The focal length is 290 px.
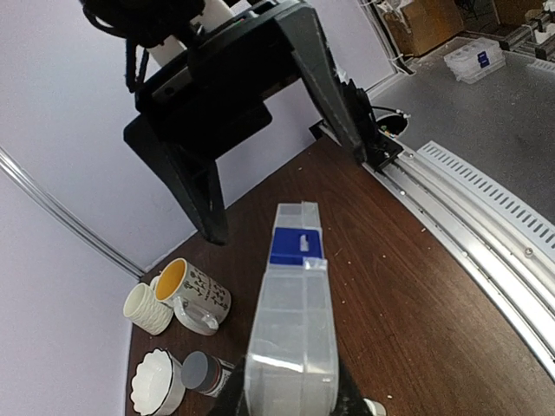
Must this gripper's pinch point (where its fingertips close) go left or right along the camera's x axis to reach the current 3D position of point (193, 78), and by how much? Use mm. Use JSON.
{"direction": "left", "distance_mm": 50}

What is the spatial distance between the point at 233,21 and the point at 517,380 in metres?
0.39

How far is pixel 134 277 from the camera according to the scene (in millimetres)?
858

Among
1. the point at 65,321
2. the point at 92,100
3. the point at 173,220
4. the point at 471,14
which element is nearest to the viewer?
the point at 65,321

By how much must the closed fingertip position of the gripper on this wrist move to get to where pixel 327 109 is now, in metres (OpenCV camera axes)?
(0.017, -0.100, 0.027)

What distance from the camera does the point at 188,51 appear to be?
0.14 meters

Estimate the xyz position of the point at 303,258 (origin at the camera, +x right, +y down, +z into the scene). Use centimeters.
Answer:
(0.6, 1.5, 10.3)

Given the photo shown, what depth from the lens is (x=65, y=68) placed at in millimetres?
518

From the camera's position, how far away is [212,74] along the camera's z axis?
0.14 m

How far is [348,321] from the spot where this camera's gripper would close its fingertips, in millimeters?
299

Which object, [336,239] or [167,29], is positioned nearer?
[167,29]

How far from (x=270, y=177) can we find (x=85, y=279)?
0.59 meters

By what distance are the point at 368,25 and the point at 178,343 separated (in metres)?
0.88

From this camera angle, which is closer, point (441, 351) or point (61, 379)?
point (441, 351)

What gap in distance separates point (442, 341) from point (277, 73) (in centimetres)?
31.2

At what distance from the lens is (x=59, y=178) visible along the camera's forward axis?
0.66m

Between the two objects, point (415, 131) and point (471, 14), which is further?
point (471, 14)

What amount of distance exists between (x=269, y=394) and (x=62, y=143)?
33.51 inches

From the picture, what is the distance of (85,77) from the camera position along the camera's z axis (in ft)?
1.80

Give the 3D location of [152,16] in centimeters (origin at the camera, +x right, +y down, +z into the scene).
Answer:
(-5.6, -8.3, 9.4)

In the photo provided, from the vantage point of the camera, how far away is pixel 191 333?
53.2cm

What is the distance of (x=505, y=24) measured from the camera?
1.86m

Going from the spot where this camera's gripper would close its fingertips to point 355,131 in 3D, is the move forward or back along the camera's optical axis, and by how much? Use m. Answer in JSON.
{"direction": "forward", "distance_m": 0.025}

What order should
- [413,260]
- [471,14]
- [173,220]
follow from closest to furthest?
[413,260] < [173,220] < [471,14]

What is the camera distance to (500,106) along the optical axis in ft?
1.38

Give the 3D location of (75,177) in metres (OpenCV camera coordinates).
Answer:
(-0.594, -0.112, 0.673)

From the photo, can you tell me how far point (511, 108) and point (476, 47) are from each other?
18.1 centimetres
